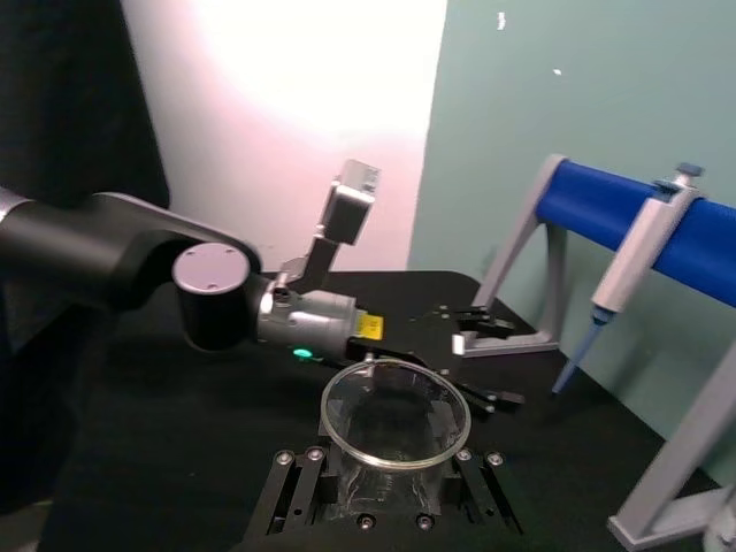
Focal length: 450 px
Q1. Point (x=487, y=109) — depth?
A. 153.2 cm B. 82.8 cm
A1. B.

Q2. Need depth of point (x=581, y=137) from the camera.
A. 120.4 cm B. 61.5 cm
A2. B.

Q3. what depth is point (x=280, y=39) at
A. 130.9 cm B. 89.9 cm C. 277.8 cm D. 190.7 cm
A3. B.

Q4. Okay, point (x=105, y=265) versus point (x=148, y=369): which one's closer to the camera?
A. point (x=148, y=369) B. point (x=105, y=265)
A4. B.

